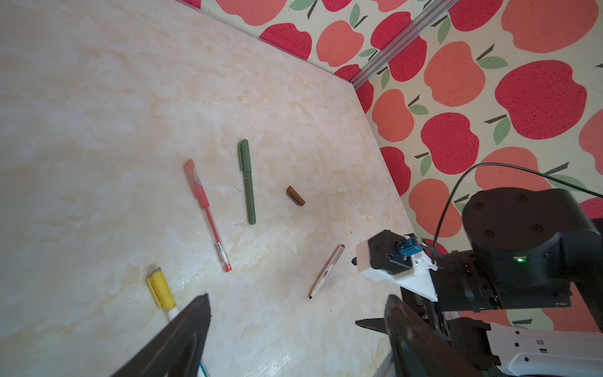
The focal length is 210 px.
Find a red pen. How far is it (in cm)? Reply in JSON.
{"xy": [207, 212], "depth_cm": 28.3}
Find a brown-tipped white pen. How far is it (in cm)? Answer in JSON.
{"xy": [327, 271], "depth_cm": 37.7}
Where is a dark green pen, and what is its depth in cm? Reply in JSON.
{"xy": [247, 181], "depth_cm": 34.0}
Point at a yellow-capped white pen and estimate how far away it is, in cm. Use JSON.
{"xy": [161, 294], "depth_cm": 21.9}
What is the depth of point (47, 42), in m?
0.242
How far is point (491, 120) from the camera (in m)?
0.601
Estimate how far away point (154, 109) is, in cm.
29.4
